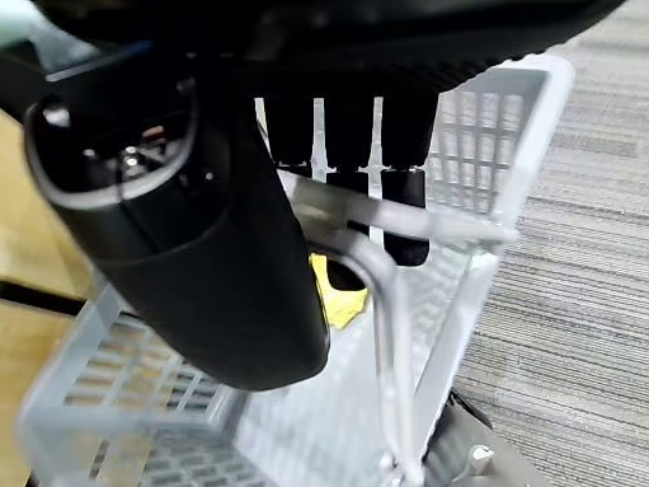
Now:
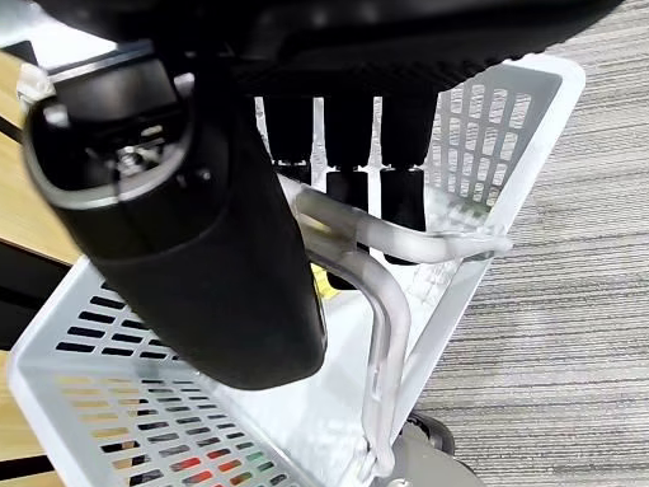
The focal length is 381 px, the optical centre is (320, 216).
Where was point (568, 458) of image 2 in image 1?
out of view
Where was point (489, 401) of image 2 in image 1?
[536, 412]
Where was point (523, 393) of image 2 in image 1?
[574, 416]
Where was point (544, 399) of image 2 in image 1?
[593, 429]
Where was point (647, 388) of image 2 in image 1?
out of view
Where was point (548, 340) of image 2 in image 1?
[616, 375]
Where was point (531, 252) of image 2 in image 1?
[626, 286]
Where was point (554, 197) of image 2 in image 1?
out of view
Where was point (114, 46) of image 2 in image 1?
moved
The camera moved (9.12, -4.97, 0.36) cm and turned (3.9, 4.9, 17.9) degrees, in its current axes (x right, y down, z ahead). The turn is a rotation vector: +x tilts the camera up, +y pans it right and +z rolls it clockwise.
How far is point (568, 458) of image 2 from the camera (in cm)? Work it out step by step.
Match in image 1: out of view, so can't triangulate
Estimated depth ~ 49.0 cm
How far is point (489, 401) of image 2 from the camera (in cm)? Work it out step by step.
Match in image 1: (536, 412)
Lens distortion: small
With the camera's turn undone = (536, 412) rotated by (-3.9, -4.9, -17.9) degrees = (553, 364)
Disparity in x = 553 - 489 = 64 px
Pixels from centre = 553 - 320 = 233 px
Depth = (focal length * move right - pixels from centre * move ahead) / disparity = (381 * 9.12 - 233 * 0.36) / 64 = (3474.72 - 83.88) / 64 = 3390.84 / 64 = 53.0 cm
